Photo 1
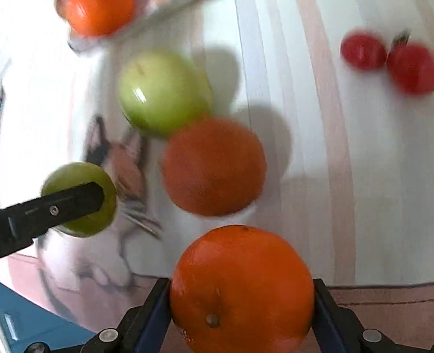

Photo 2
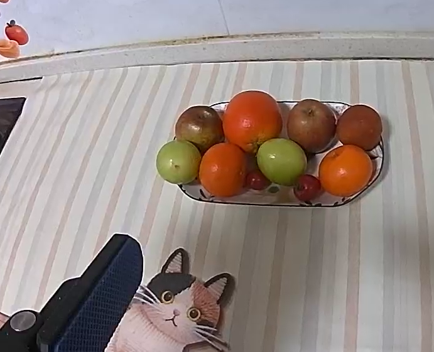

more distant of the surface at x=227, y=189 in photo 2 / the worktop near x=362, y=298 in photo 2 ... the surface at x=227, y=189 in photo 2
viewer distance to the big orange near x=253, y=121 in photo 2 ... 0.457 m
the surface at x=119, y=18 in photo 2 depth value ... 0.606 m
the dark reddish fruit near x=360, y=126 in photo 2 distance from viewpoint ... 0.422 m
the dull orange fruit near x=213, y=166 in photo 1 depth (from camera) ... 0.128 m
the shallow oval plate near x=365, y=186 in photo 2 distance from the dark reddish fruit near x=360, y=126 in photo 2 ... 0.070 m
